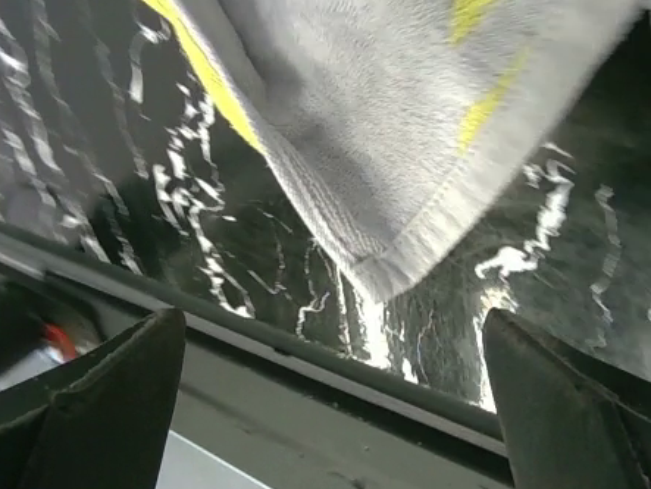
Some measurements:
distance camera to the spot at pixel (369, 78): 19 cm.
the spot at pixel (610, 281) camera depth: 17 cm.
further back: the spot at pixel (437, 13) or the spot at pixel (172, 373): The spot at pixel (437, 13).
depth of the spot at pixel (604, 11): 14 cm.
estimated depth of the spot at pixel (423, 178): 20 cm.
